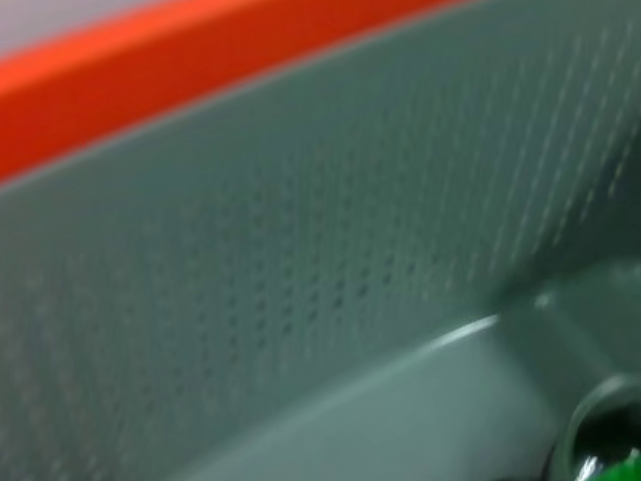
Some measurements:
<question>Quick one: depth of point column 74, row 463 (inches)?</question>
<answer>11.5 in.</answer>
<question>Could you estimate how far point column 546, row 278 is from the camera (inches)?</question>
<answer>15.0 in.</answer>
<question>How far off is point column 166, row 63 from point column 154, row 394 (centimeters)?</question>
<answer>12.4 cm.</answer>
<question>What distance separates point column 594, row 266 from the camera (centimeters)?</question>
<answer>38.9 cm.</answer>
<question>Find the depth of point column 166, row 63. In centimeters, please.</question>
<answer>20.0 cm.</answer>
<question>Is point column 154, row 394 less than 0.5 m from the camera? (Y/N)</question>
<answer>Y.</answer>
